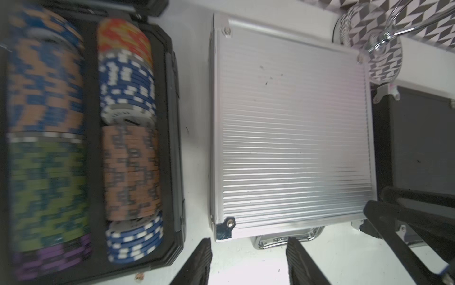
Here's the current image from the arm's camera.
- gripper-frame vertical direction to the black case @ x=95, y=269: down
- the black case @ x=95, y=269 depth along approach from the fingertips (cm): 0.7
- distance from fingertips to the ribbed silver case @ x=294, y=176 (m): 0.099
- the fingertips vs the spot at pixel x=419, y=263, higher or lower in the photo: higher
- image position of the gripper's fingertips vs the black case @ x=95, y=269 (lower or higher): higher
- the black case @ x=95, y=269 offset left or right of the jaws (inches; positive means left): 4.2
